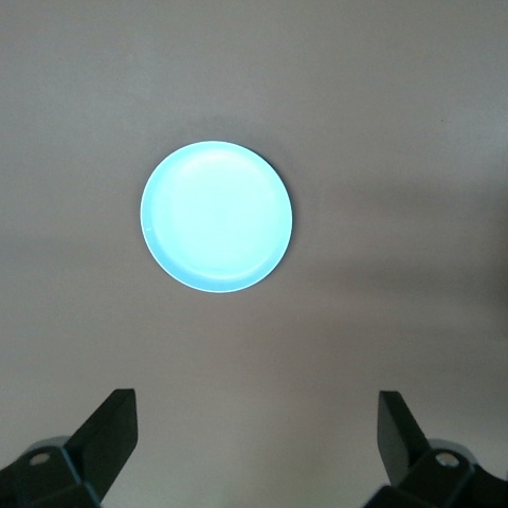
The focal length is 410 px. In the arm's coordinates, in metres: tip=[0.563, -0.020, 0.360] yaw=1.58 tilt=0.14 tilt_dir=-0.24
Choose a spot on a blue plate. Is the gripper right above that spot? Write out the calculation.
Blue plate: at (217, 221)
Where the gripper would land: (283, 247)
Offset right in the image ≈ -0.083 m
Offset up in the image ≈ 0.031 m
Image right, in the arm's axes = (cos(yaw), sin(yaw)) = (cos(1.58), sin(1.58)) = (-0.009, 1.000)
Image up, in the arm's axes = (-sin(yaw), cos(yaw)) = (-1.000, -0.009)
Move = offset right × image right + offset up × image up = -0.083 × (-0.009, 1.000) + 0.031 × (-1.000, -0.009) = (-0.030, -0.083) m
New position = tip + move = (0.563, -0.020) + (-0.030, -0.083) = (0.533, -0.103) m
Length of the move = √((-0.030)² + (-0.083)²) = 0.088 m
Lined up (within 0.02 m)? 0.088 ≥ 0.02, so no
